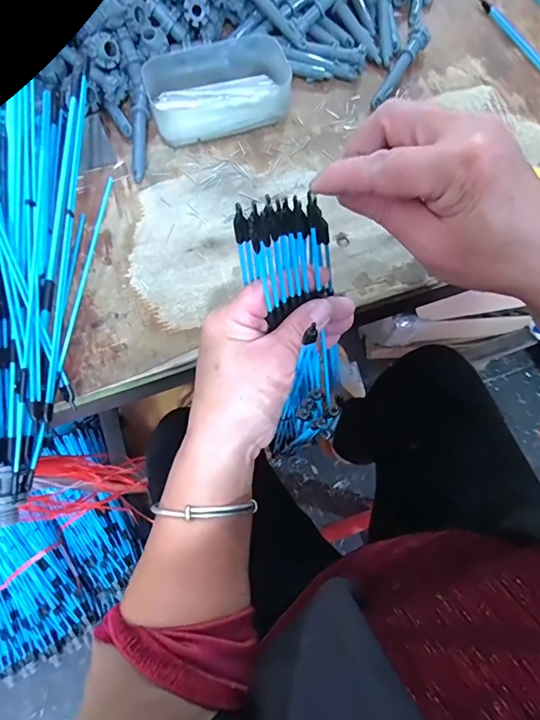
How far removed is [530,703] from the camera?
0.142m

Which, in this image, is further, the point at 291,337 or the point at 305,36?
the point at 305,36

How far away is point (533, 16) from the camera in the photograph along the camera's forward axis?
45.7cm

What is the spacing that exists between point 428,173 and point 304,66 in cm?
29.7

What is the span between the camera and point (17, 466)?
280mm

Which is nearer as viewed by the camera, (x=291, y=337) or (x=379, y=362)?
(x=291, y=337)

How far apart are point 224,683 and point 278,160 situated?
1.234ft

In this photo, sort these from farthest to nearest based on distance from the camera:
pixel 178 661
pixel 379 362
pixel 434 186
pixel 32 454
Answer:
pixel 379 362 > pixel 32 454 > pixel 178 661 > pixel 434 186

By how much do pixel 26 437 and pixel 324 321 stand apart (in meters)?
0.203

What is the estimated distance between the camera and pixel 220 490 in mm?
250

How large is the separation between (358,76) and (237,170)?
0.516ft

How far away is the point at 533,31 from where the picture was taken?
1.482 ft

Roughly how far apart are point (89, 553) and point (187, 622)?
69.1cm

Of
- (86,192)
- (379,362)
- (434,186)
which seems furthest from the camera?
(379,362)

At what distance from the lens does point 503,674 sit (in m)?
0.152

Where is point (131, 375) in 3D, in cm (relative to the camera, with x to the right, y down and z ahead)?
(-10.0, 1.1, 32.2)

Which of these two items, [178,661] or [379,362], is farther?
[379,362]

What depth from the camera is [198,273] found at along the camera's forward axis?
0.351 meters

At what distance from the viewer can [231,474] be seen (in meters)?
0.253

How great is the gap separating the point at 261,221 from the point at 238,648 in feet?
0.772

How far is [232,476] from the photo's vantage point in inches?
10.00

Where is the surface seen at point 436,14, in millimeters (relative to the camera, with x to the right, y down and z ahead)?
(171, -354, 458)

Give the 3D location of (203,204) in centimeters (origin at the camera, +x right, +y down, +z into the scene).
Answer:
(-5.6, -12.9, 37.2)
